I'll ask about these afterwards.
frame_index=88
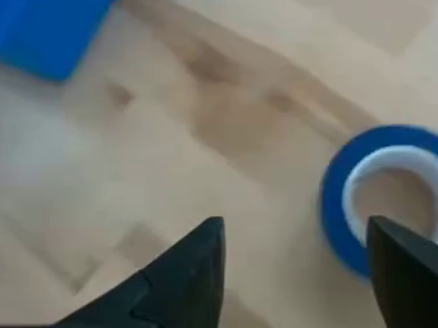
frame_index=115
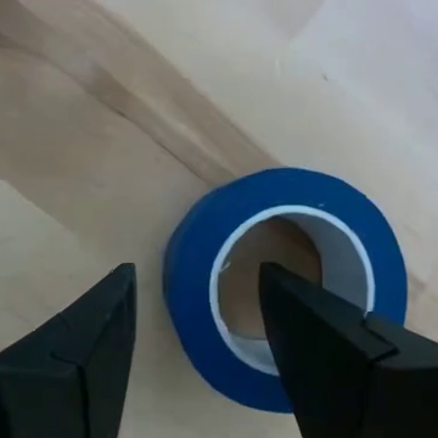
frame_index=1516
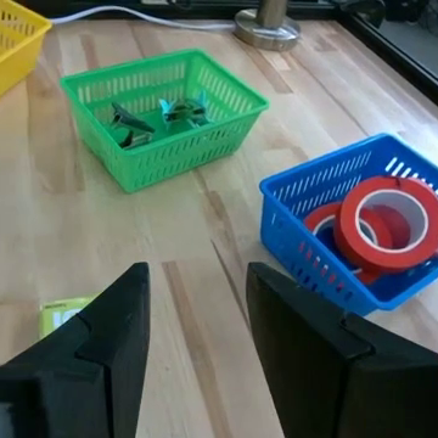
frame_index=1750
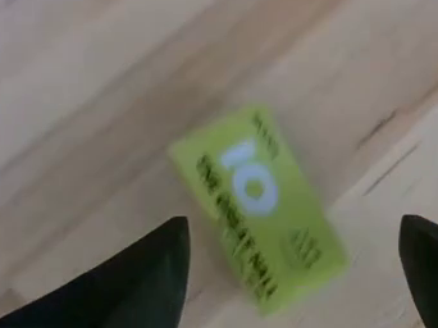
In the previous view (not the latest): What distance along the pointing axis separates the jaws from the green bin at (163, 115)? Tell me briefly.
About 11.6 inches along the axis.
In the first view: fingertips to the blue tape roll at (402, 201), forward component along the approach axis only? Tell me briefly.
Looks like 2.9 inches.
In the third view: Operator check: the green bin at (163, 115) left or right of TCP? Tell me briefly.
Left, judging by the image.
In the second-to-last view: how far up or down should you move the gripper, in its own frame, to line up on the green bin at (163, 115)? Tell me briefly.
Estimate: 0.5 inches up.
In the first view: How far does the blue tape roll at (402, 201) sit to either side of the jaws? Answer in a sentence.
I'd say 2.0 inches to the right.
